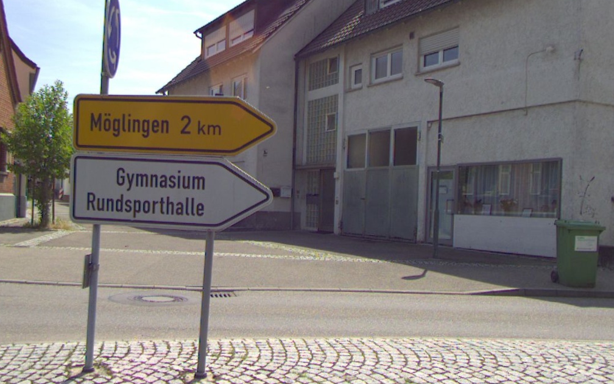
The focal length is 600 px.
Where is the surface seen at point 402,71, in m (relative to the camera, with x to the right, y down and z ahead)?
(2.71, -3.39, 18.32)

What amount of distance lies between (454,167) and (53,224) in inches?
488

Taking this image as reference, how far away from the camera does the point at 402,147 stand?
72.7 feet

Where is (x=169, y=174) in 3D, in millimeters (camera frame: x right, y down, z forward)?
(-1012, -126, 4288)

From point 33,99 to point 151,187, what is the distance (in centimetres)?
1724

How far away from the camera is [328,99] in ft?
70.6

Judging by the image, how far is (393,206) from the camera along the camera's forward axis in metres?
18.5

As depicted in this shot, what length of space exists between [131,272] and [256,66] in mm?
13464

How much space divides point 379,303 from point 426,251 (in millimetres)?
5859

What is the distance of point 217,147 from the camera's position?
4274mm

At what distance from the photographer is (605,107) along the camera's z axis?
1474 centimetres

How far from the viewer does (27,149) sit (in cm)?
1961

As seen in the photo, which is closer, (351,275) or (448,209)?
(351,275)

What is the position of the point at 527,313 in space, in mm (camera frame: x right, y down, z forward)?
(2672, 1446, 7942)

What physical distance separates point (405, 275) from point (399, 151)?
11.6 m

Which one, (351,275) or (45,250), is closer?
(351,275)

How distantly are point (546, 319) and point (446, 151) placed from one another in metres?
9.62

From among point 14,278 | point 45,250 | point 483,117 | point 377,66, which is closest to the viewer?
point 14,278

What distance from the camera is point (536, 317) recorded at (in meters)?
7.78

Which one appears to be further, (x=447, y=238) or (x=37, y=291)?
(x=447, y=238)

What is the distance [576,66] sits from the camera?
45.9 feet

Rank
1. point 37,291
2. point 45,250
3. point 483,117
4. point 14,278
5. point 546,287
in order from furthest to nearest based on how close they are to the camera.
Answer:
point 483,117
point 45,250
point 546,287
point 14,278
point 37,291

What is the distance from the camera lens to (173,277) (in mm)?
9480
